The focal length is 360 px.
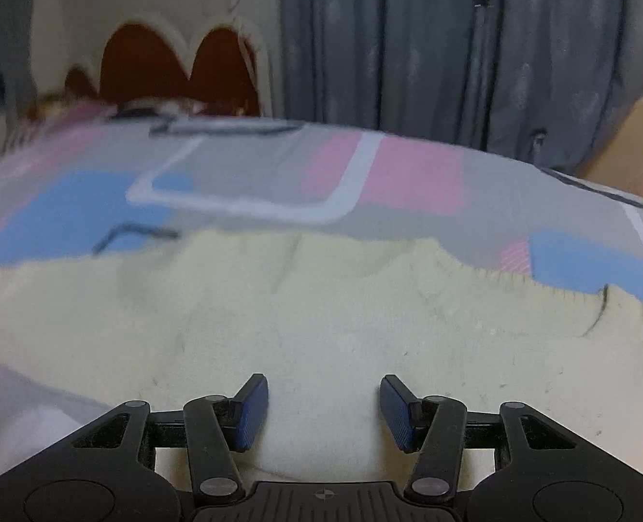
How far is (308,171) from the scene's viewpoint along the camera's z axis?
1.148 ft

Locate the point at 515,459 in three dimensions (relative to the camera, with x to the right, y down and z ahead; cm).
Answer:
(4.0, 3.9, 5.8)

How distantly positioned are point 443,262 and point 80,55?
2.097 m

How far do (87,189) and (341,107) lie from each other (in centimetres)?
99.9

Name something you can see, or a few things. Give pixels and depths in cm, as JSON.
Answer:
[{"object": "cream sweater", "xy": [324, 329], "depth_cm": 18.4}, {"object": "dark red headboard", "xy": [179, 71], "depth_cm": 132.1}]

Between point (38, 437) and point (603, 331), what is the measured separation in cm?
33.1

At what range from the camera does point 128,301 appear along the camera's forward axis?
21.5 centimetres

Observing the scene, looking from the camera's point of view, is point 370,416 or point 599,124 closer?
point 370,416

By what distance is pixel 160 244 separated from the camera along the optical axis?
0.868 feet

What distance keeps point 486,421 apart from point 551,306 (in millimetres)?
151

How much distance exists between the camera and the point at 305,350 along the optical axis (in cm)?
17.3

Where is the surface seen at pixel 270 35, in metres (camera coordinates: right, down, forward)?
(-0.188, -0.847, 1.162)

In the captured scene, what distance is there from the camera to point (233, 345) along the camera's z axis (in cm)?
17.5

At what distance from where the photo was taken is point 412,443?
0.092 meters

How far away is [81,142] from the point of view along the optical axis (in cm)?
49.2

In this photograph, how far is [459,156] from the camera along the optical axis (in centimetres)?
38.6

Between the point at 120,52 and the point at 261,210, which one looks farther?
the point at 120,52

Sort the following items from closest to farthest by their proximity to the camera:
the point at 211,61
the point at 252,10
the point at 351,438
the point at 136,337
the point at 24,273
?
the point at 351,438, the point at 136,337, the point at 24,273, the point at 252,10, the point at 211,61
